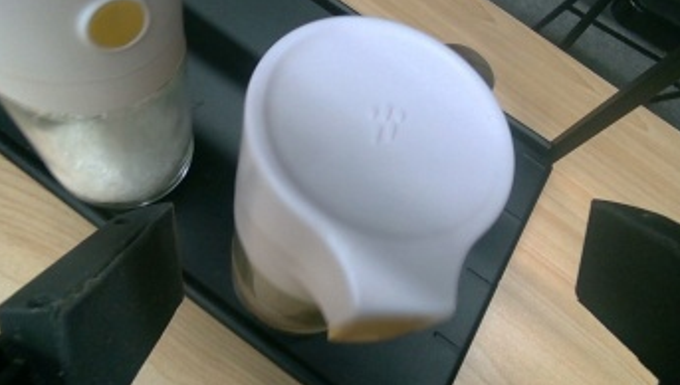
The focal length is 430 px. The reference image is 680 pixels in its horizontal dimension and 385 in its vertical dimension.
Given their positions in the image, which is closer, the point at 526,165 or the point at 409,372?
the point at 409,372

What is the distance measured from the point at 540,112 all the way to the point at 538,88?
0.092 ft

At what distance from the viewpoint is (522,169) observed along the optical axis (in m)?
0.326

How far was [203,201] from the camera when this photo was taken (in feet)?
0.853

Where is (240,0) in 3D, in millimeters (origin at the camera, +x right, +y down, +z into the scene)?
(-77, -148, 331)

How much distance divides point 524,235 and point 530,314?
0.056 m

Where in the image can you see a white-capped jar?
(375, 157)

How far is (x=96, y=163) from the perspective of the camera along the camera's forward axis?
193mm

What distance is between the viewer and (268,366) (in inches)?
9.28

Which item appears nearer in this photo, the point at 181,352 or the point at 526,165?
the point at 181,352

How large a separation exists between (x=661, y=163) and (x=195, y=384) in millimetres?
409

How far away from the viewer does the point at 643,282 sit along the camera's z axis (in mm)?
76

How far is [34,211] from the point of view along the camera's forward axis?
0.238 meters

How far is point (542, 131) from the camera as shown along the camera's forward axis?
0.367 meters

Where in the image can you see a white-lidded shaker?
(76, 46)

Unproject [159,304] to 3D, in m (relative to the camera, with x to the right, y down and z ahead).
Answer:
(-0.034, 0.021, 0.082)

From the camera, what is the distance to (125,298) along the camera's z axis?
70 millimetres

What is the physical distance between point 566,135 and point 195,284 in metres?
0.289

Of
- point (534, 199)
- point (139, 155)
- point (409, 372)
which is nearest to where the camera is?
point (139, 155)
